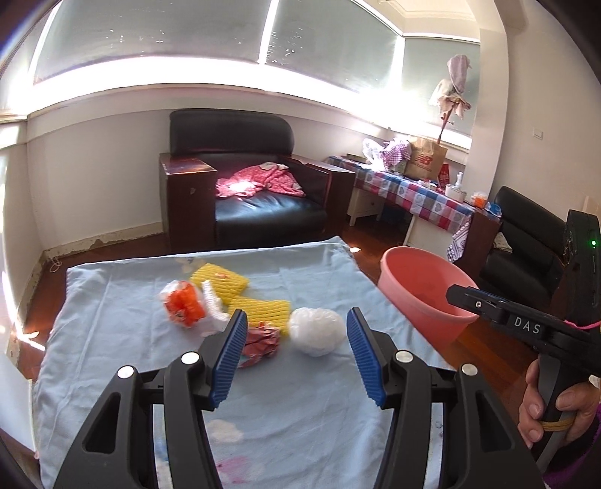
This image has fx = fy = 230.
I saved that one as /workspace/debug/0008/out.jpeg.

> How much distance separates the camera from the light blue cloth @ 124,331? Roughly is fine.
0.2 metres
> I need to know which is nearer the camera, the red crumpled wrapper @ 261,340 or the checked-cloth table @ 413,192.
The red crumpled wrapper
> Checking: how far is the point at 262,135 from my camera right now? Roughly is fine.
1.3 metres
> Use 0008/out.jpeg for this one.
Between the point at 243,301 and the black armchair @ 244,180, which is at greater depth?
The black armchair @ 244,180
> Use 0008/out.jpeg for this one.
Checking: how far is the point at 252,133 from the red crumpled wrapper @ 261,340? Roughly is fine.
1.3 metres
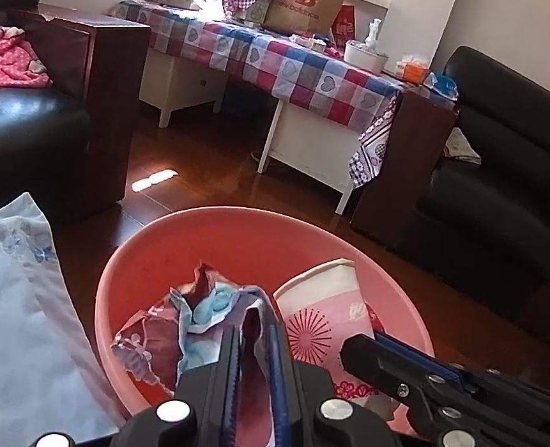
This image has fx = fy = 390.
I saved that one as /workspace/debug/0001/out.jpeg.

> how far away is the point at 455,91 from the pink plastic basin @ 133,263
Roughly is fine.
1.5 metres
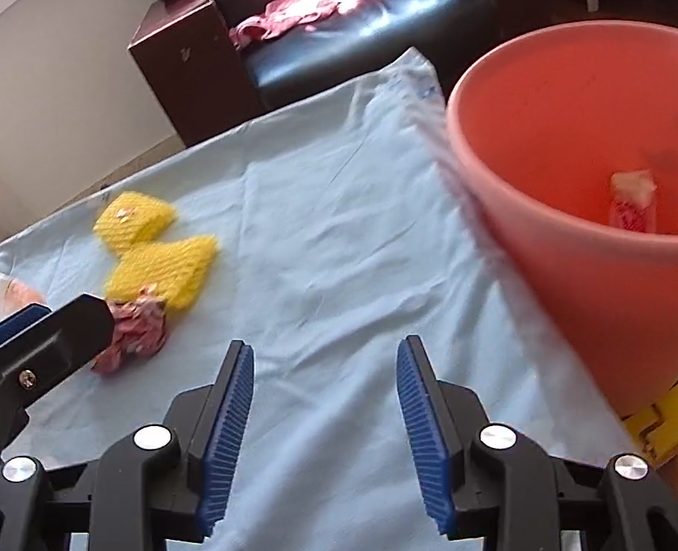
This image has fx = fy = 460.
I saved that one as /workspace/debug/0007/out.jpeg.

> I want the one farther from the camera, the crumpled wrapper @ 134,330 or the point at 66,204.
The point at 66,204
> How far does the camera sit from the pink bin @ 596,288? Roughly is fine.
0.2 metres
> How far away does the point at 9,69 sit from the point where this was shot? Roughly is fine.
1.1 metres
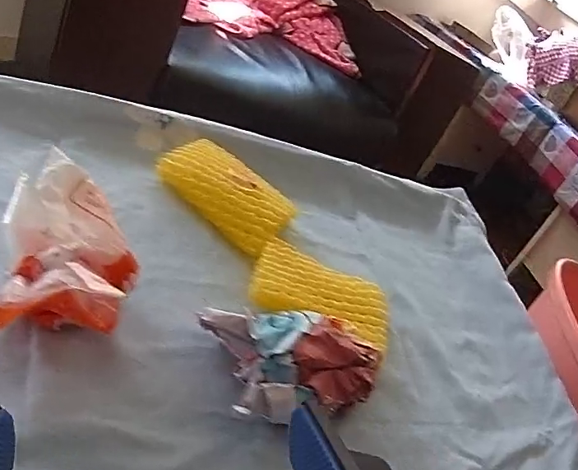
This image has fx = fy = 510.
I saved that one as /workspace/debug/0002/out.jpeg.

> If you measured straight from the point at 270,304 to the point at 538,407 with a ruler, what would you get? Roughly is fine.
0.2 metres
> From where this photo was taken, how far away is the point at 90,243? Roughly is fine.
0.2 metres
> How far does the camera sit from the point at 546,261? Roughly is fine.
1.5 metres
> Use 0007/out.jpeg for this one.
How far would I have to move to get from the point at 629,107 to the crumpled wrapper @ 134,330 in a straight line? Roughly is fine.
0.4 metres
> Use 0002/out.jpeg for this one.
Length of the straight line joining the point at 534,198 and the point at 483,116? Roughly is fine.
0.6 metres
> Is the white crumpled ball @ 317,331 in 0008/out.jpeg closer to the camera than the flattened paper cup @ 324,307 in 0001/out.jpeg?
No
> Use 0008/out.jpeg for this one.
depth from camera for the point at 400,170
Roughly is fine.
1.7 metres
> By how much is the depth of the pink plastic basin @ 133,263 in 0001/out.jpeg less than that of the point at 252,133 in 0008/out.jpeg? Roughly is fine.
1.0 metres
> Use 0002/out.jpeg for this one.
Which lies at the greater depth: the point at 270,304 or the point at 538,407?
The point at 538,407
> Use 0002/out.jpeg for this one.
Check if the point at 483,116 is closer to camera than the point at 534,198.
Yes
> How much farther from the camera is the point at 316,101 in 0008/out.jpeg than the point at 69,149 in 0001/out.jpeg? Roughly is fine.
0.6 metres
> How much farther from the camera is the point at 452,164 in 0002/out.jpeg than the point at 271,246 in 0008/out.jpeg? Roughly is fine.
1.0 metres
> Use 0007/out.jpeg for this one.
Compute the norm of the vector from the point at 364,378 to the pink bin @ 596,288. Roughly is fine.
0.1 metres
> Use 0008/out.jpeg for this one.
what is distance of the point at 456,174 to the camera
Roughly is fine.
1.7 metres
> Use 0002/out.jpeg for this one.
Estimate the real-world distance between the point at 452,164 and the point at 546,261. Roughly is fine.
0.6 metres
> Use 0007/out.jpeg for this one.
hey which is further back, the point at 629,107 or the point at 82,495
The point at 629,107
